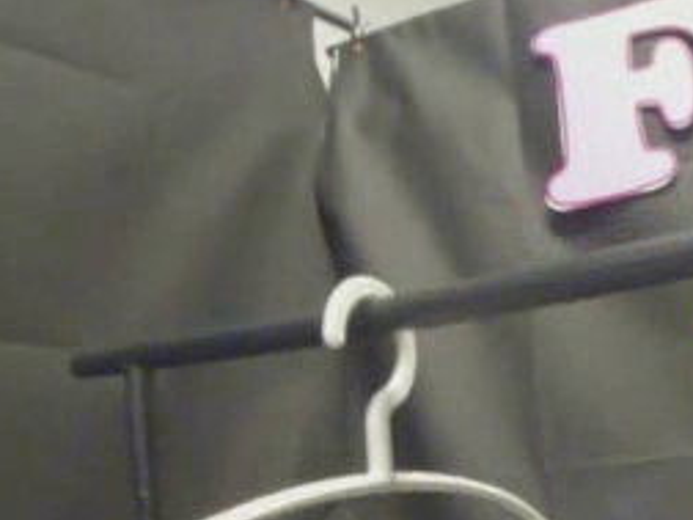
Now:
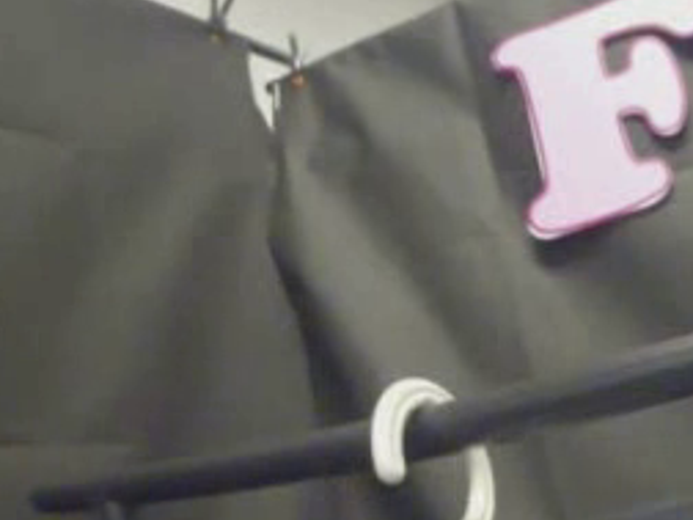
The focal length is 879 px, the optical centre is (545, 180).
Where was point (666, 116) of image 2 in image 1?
[679, 111]
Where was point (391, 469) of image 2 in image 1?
[335, 340]
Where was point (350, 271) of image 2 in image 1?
[382, 221]
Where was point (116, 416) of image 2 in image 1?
[156, 332]
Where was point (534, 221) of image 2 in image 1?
[551, 193]
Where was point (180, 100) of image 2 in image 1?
[247, 56]
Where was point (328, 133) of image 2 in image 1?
[377, 97]
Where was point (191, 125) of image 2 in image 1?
[255, 79]
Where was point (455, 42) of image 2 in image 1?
[500, 26]
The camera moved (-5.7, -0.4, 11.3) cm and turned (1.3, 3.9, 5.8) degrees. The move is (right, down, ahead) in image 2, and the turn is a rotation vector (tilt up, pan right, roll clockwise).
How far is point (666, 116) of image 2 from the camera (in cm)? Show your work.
In image 1: (679, 111)
Lens distortion: too large to triangulate
Depth by eye ≈ 104.6 cm
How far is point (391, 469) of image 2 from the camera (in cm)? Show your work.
In image 1: (335, 340)
Lens distortion: too large to triangulate
Depth by eye ≈ 24.0 cm
